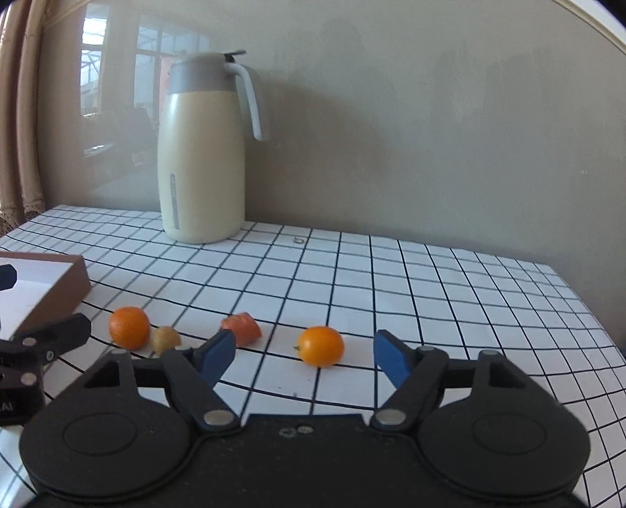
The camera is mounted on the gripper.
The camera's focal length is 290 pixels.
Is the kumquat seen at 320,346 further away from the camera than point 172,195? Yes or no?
No
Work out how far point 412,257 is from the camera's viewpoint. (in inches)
16
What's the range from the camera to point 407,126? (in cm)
39
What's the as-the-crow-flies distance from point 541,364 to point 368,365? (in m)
0.20
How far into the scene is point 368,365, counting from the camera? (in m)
0.23
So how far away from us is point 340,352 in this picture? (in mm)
219
